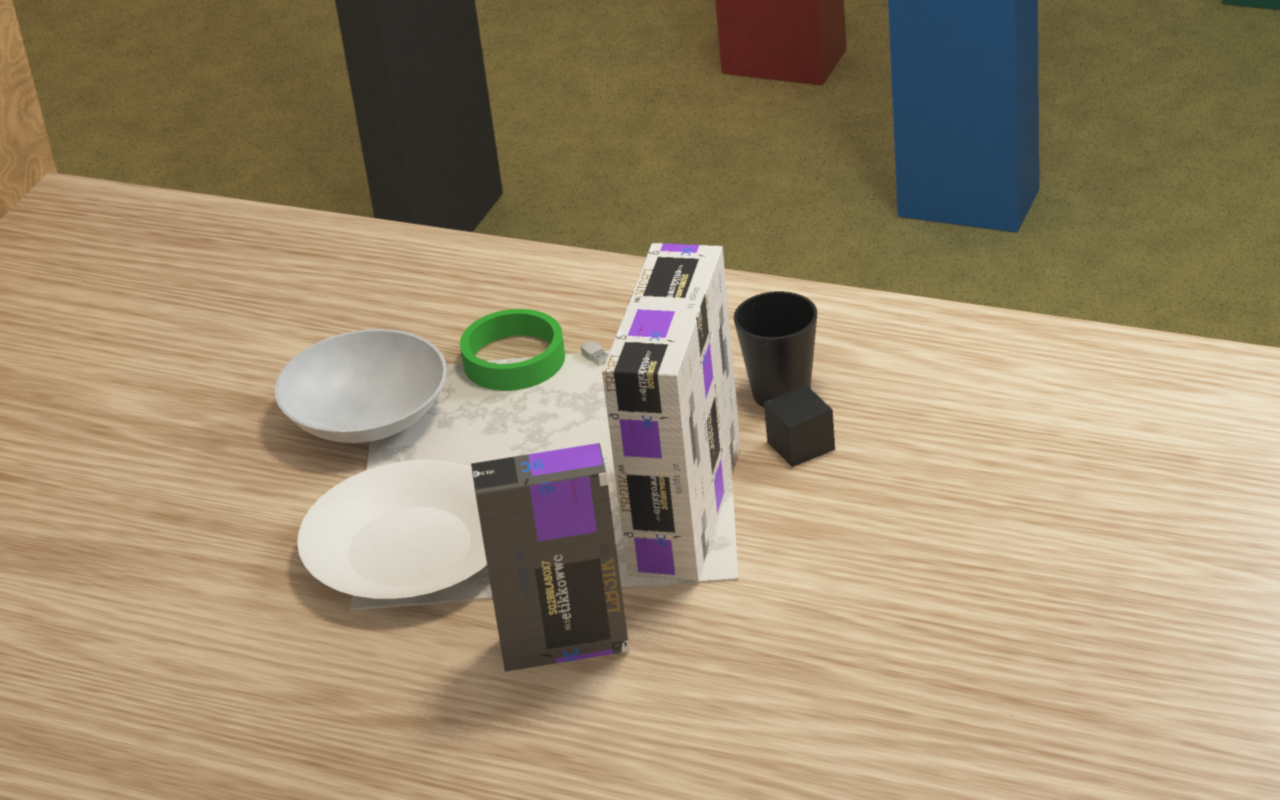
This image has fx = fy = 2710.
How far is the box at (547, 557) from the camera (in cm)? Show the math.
True size ≈ 9.6 cm
Edges: (487, 567), (615, 546)
Size in the image = sqrt((615 - 487)^2 + (567 - 546)^2) = 130 px
Depth = focal length * true size / size in the image = 2710 * 9.6 / 130 = 200.1 cm
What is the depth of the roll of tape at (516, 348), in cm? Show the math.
True size ≈ 8.9 cm
Edges: (462, 356), (563, 342)
Size in the image = sqrt((563 - 462)^2 + (356 - 342)^2) = 102 px
Depth = focal length * true size / size in the image = 2710 * 8.9 / 102 = 236.5 cm
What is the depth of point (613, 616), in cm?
205.3
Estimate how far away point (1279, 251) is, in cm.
400.1
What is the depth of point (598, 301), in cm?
246.4
